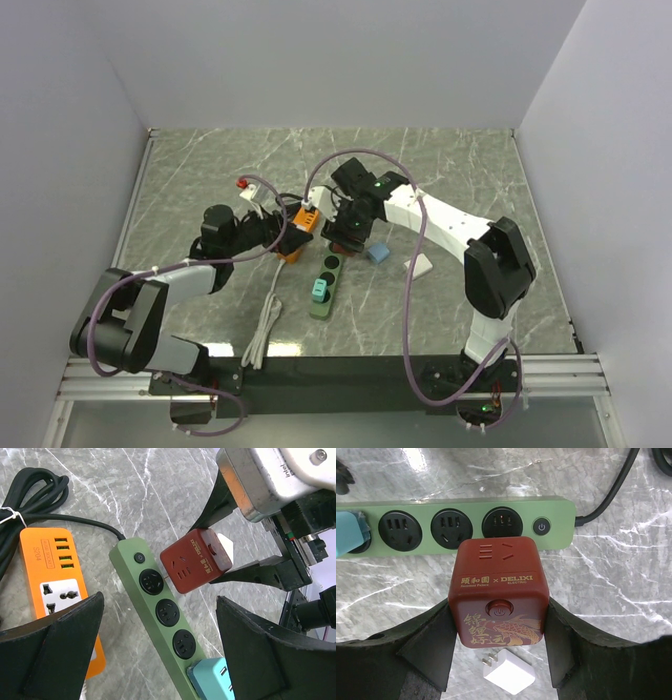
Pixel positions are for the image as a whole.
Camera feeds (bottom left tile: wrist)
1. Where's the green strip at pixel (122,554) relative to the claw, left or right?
left
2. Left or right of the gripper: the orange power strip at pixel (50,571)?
left
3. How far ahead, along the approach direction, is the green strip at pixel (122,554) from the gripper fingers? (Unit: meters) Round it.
0.10 meters
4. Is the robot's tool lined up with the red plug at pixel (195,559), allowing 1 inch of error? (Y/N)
N
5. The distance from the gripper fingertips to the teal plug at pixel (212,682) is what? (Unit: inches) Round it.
5 inches
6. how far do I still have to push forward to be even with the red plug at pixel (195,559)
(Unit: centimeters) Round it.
7 centimeters
